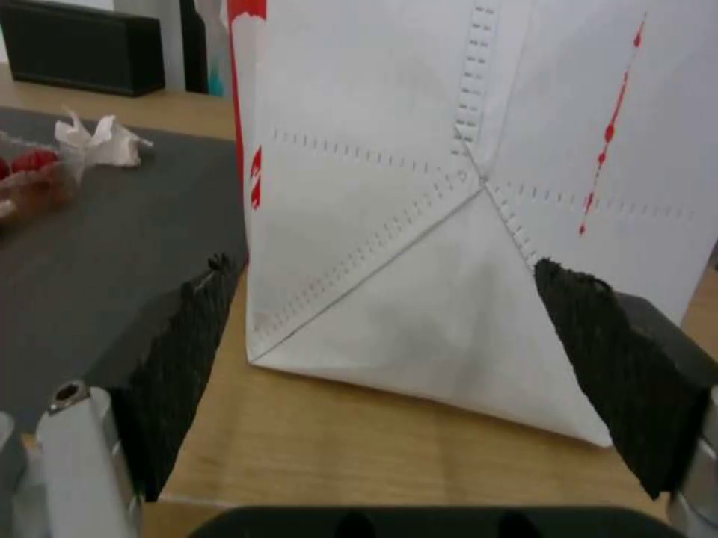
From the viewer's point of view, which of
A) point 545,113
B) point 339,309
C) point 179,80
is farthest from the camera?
point 179,80

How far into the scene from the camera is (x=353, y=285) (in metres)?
0.173

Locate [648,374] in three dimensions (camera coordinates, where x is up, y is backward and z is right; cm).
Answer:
(-1.8, -8.2, 6.5)

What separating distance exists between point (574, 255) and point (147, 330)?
15.3 centimetres

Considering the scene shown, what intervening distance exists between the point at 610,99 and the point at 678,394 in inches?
3.64

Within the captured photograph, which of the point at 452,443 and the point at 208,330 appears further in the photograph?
the point at 452,443

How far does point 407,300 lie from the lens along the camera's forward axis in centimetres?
16.8

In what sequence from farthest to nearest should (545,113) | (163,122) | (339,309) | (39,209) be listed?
(163,122) > (39,209) > (339,309) > (545,113)

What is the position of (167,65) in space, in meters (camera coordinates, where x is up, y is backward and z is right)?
(0.368, -0.865, -0.462)

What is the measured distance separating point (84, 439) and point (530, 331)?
15.8 cm

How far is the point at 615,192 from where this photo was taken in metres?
0.141

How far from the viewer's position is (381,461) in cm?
17.5

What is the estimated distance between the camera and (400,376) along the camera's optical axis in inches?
7.08

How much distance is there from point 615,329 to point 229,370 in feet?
0.591

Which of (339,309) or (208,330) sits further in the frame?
(339,309)

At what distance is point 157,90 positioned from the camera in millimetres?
702

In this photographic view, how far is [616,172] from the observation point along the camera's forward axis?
139 millimetres

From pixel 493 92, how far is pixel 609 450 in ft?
0.525

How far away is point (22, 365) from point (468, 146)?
0.774 feet

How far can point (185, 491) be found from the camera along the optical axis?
0.153 m

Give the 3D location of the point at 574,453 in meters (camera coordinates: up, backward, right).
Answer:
(-0.073, -0.192, 0.113)

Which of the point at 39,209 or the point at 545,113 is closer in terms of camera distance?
the point at 545,113

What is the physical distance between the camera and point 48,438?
63 mm
